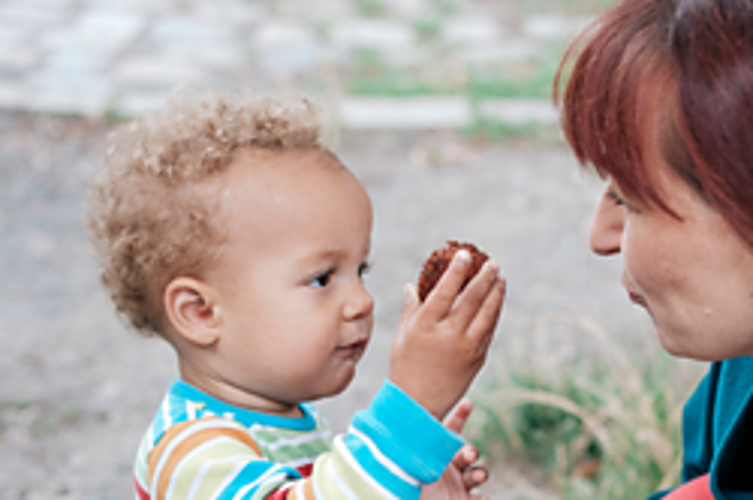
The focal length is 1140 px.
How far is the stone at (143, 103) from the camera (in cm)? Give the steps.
Edges: (113, 103), (164, 103)
Physical size ~ 23.9 cm
Size in pixels = 164 - 113 = 51 px
Depth = focal length * physical size / size in pixels = 1140 * 23.9 / 51 = 534.2 cm
